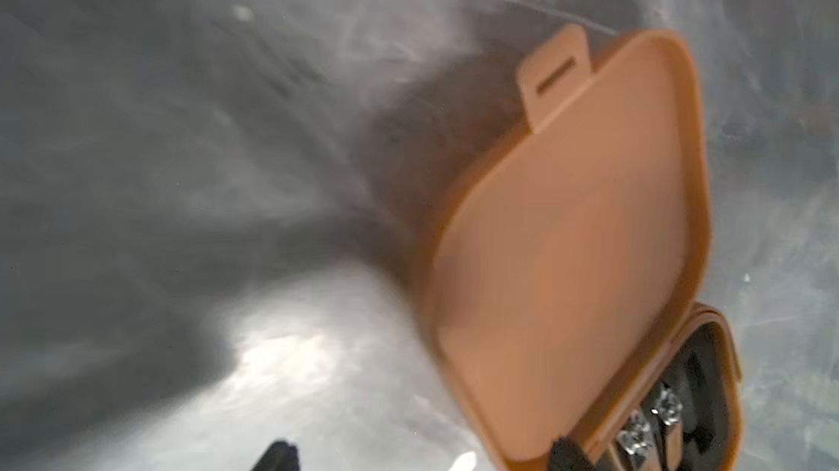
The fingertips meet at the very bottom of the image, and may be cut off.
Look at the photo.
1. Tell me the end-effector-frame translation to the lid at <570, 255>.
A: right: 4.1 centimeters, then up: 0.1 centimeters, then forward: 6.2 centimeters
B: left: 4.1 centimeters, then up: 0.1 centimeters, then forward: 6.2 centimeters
A: right: 4.1 centimeters, then up: 0.1 centimeters, then forward: 6.2 centimeters
